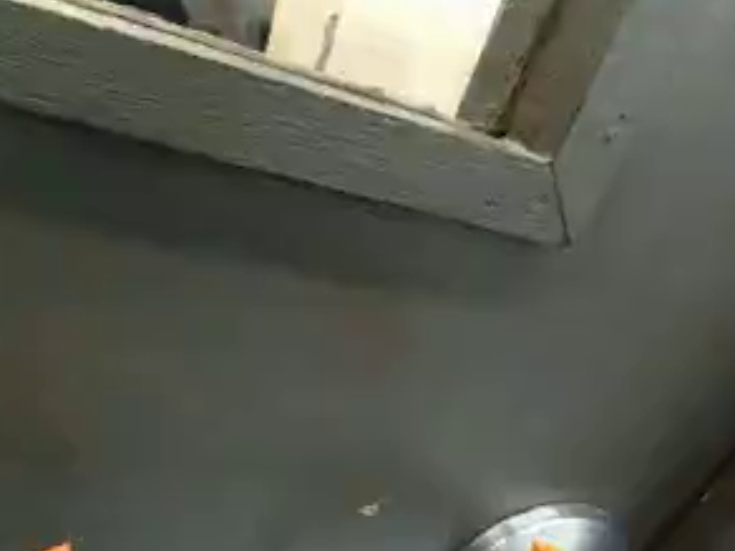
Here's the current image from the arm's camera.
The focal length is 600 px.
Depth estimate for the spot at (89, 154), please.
About 151 millimeters from the camera.

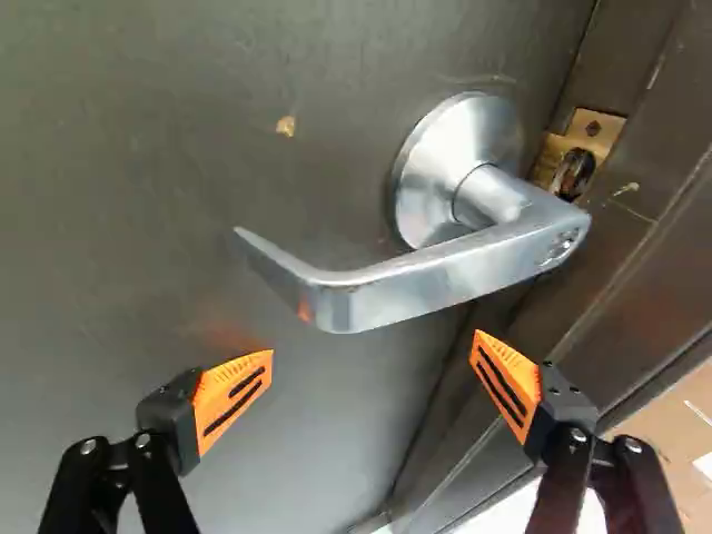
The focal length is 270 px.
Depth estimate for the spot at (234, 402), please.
About 141 millimeters from the camera.

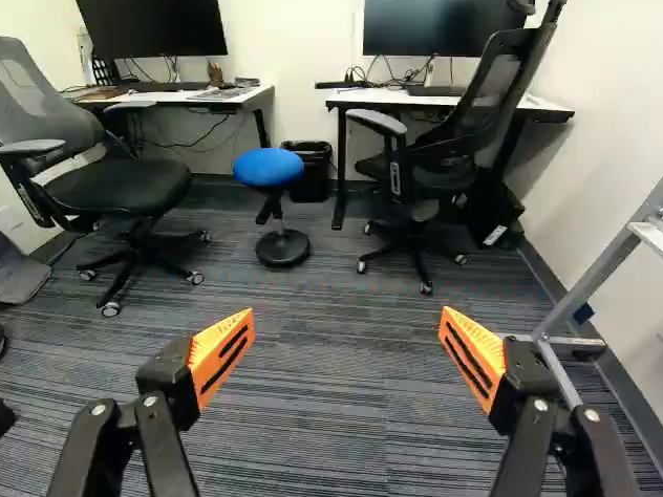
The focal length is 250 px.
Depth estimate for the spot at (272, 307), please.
About 1225 millimeters from the camera.

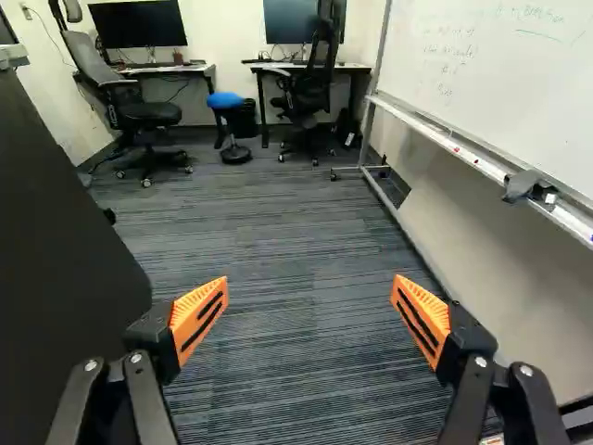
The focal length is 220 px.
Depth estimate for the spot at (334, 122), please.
About 3019 millimeters from the camera.

